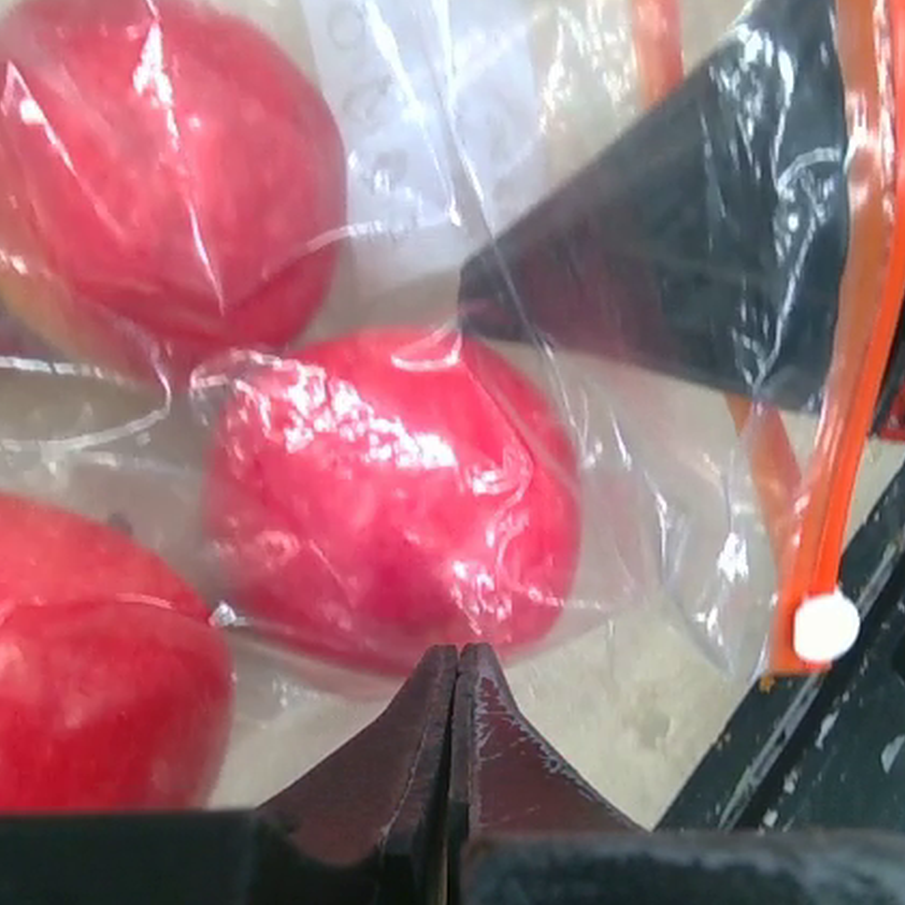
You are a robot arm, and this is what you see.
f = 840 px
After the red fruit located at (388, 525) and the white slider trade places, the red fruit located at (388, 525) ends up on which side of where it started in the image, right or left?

Right.

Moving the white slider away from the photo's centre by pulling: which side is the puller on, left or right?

Right.

